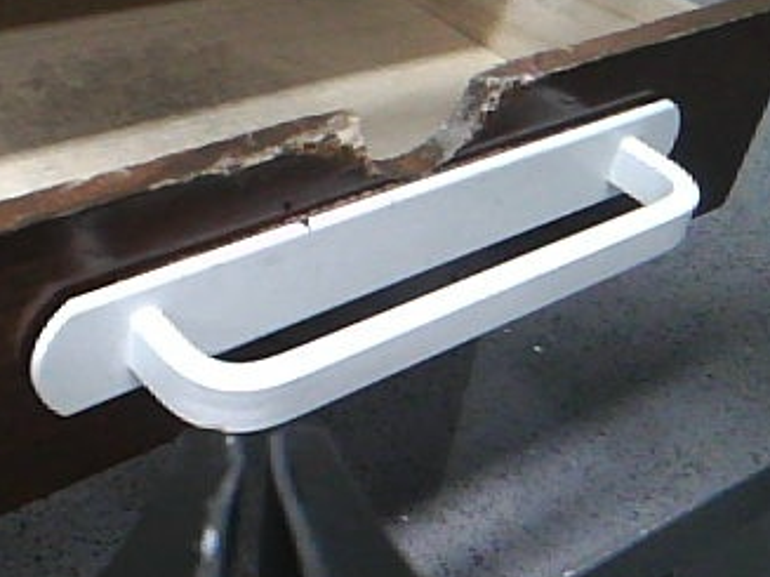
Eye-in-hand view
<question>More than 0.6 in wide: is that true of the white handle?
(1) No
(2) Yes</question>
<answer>2</answer>
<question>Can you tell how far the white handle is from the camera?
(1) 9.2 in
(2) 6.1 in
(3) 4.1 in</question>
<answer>1</answer>
